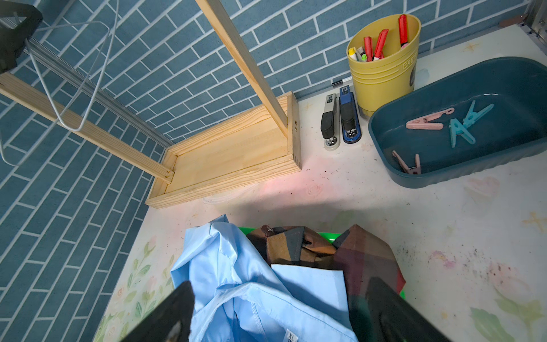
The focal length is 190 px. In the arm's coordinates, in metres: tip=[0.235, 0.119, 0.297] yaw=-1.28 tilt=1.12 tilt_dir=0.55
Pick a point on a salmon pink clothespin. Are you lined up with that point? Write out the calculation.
Salmon pink clothespin: pixel (422, 122)
Going straight down, the gripper lands at: (347, 303)
Error right in the image ≈ 0.182 m
Error up in the image ≈ 0.289 m
Image right, in the arm's axes = (cos(yaw), sin(yaw)) = (cos(-1.28), sin(-1.28)) = (0.287, -0.958)
Image up, in the arm's axes = (-sin(yaw), cos(yaw)) = (0.958, 0.287)
Move = error right * image right + error up * image up = 0.182 * (0.287, -0.958) + 0.289 * (0.958, 0.287) = (0.329, -0.091) m
New position = tip + move = (0.235, 0.119) + (0.329, -0.091) = (0.564, 0.028) m
Distance to move = sqrt(0.329^2 + (-0.091)^2) = 0.341 m
Lined up (within 0.02 m)? 0.341 >= 0.02, so no
